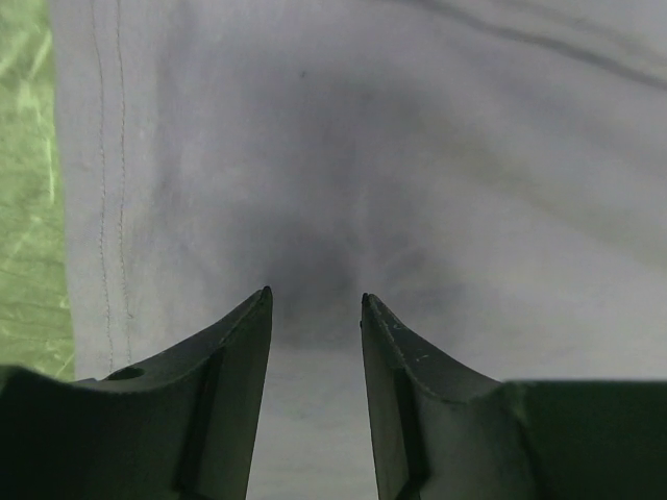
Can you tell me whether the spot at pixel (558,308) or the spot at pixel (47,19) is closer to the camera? the spot at pixel (47,19)
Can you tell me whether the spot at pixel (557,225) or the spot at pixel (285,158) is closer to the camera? the spot at pixel (285,158)
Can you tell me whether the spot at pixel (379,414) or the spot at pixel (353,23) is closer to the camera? the spot at pixel (379,414)
